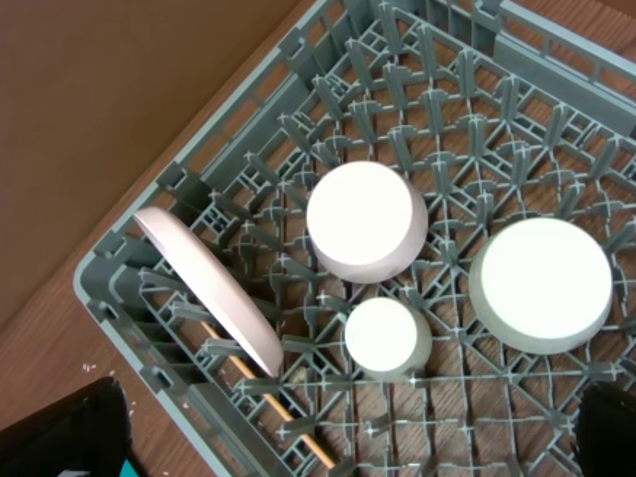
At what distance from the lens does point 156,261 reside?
0.56 metres

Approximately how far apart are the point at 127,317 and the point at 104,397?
17.39 inches

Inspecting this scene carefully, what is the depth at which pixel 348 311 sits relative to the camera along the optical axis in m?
0.48

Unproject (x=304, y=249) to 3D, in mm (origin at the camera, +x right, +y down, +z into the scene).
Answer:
(-13, 12, 522)

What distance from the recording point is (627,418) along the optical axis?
0.246ft

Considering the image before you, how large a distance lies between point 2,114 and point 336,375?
408 mm

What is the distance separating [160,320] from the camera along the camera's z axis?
0.55 meters

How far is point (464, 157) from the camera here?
48.2 cm

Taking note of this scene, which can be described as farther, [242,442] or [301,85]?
[301,85]

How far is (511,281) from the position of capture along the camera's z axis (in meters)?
0.37

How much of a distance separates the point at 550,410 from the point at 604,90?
0.29 metres

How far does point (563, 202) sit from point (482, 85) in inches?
6.82

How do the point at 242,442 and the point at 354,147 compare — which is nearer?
the point at 242,442

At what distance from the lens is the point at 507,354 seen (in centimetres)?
42.9

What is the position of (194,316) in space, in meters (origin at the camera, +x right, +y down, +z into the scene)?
(-0.129, 0.082, 0.509)

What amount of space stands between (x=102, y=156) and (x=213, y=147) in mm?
146

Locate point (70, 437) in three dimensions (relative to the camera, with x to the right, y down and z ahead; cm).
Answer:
(-4.0, 3.2, 8.0)

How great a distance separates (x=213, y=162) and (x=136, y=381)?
26.6 centimetres

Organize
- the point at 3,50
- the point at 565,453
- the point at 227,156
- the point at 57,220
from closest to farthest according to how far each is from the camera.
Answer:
the point at 565,453 < the point at 3,50 < the point at 227,156 < the point at 57,220

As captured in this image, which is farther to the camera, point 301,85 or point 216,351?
point 301,85

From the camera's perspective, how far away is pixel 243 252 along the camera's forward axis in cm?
52.8

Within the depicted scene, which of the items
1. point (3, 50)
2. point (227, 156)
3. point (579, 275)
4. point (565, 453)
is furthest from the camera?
point (227, 156)

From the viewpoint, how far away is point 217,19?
0.56 metres
